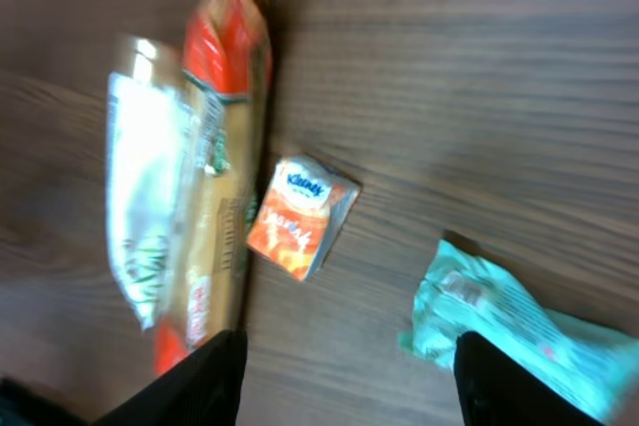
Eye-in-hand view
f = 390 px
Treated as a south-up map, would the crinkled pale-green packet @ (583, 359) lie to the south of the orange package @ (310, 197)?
no
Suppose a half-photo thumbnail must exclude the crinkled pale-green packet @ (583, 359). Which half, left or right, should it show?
left
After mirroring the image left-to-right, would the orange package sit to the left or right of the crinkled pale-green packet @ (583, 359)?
right
